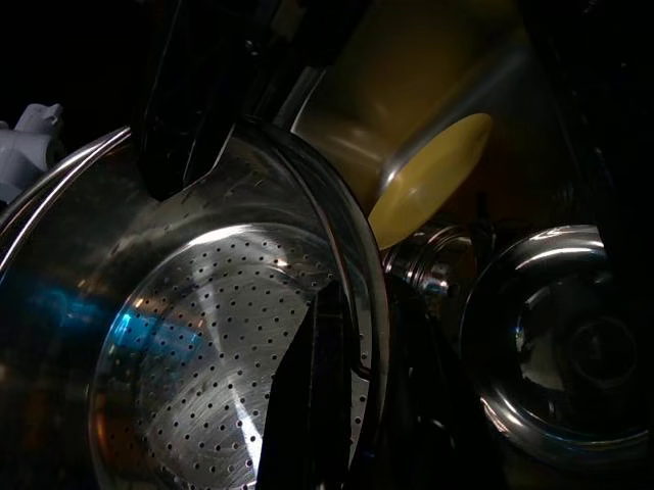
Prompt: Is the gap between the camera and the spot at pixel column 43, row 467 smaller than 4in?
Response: no

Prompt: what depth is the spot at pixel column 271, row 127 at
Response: around 111mm

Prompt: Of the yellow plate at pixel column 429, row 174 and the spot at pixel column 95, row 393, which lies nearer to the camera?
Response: the spot at pixel column 95, row 393

